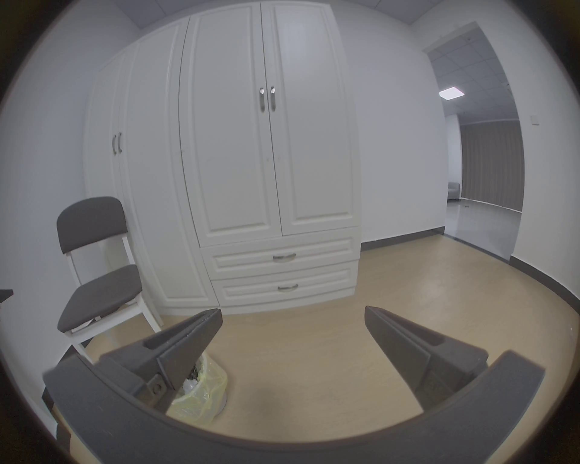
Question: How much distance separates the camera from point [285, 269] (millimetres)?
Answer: approximately 765 millimetres

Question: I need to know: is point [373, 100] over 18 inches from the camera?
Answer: yes

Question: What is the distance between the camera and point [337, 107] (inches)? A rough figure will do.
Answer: approximately 22 inches

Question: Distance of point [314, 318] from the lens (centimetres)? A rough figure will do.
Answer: approximately 77 centimetres

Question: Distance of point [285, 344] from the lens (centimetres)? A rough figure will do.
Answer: approximately 63 centimetres

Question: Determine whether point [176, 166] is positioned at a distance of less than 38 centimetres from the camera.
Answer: no

